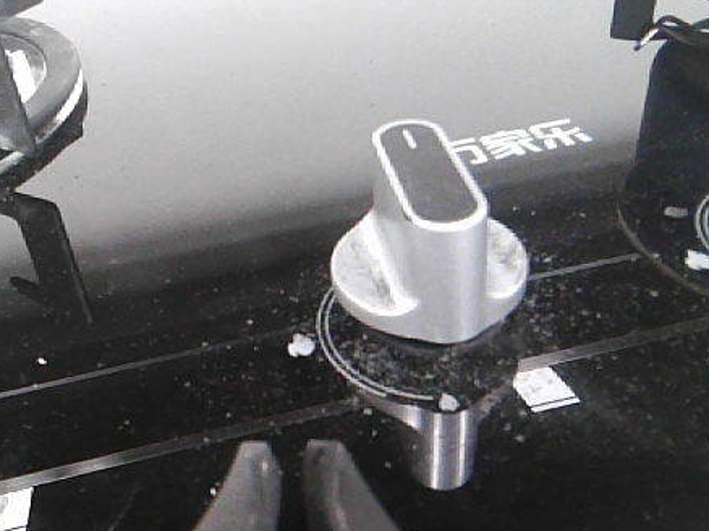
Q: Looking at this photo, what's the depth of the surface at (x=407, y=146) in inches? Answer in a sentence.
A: Seen from the camera, the surface at (x=407, y=146) lies at a depth of 7.1 in.
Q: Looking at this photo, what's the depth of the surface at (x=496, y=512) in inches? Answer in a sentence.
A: Seen from the camera, the surface at (x=496, y=512) lies at a depth of 5.9 in.
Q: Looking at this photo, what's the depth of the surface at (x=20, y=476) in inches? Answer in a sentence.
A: Seen from the camera, the surface at (x=20, y=476) lies at a depth of 6.4 in.
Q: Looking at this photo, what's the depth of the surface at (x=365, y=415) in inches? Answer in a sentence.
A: Seen from the camera, the surface at (x=365, y=415) lies at a depth of 6.7 in.
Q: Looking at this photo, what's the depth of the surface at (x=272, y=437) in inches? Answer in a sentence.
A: Seen from the camera, the surface at (x=272, y=437) lies at a depth of 6.5 in.
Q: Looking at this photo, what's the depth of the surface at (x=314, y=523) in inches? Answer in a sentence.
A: Seen from the camera, the surface at (x=314, y=523) lies at a depth of 3.6 in.
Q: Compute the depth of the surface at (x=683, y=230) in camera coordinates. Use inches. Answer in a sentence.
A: In camera coordinates, the surface at (x=683, y=230) has a depth of 8.4 in.
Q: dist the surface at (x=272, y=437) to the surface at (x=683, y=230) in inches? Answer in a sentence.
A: The direct distance between the surface at (x=272, y=437) and the surface at (x=683, y=230) works out to 4.7 in.
